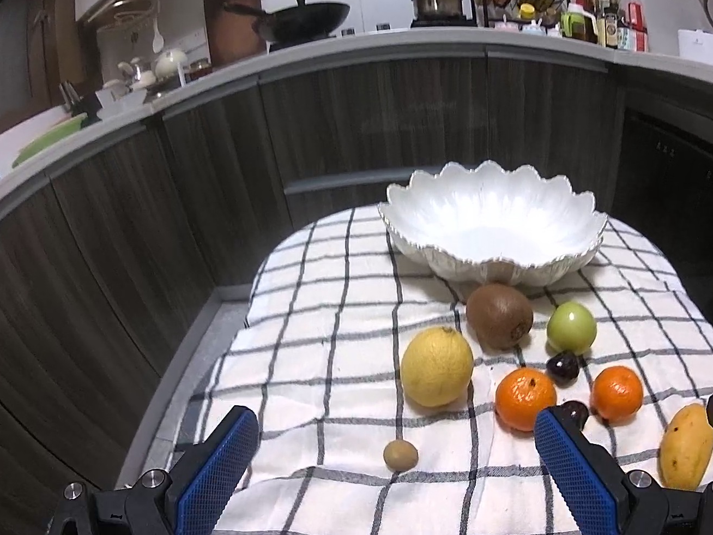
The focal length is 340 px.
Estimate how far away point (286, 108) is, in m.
0.74
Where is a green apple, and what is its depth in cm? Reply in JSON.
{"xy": [570, 329], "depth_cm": 25.8}
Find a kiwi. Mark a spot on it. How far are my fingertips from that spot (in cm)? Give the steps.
Where the fingertips would meet: at (395, 399), depth ≈ 13.1 cm
Kiwi: at (498, 310), depth ≈ 27.6 cm
Forward = object depth - fingertip depth = 27.6 - 13.1 = 14.5 cm
Right of the fingertips ≈ 8.7 cm
Down from the fingertips ≈ -3.7 cm
Straight-line distance = √(forward² + right² + down²) = √(14.5² + 8.7² + (-3.7)²) = 17.3 cm
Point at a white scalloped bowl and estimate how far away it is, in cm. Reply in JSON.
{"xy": [486, 223], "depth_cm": 46.9}
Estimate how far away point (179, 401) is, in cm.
85.6
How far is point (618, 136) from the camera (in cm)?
70.3
